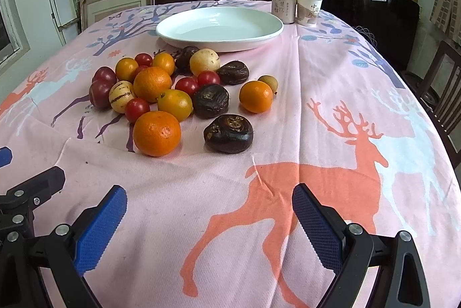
How broad is the dark brown fruit at (230, 133)?
(A) 27.8 cm
(B) 8.3 cm
(C) 15.2 cm
(D) 4.5 cm
D
Determine whether the orange at (156, 130) or the paper cup is closer to the camera.
(A) the paper cup
(B) the orange
B
